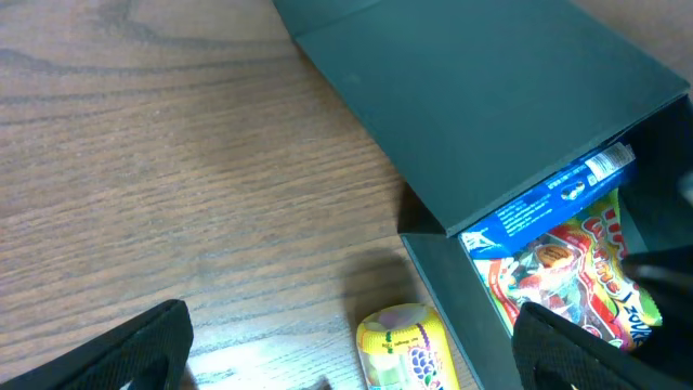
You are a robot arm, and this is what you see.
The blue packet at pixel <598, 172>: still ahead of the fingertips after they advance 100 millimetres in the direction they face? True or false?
true

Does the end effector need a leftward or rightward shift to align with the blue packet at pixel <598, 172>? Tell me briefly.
Compared with the jaws, the blue packet at pixel <598, 172> is off to the right.

